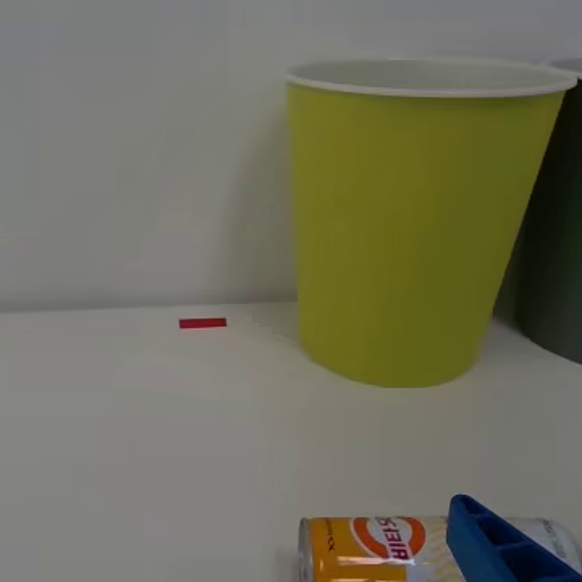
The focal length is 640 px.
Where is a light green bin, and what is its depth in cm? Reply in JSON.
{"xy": [413, 222], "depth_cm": 43.2}
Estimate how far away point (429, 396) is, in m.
0.50
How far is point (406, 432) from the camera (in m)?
0.46
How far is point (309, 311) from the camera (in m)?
0.53
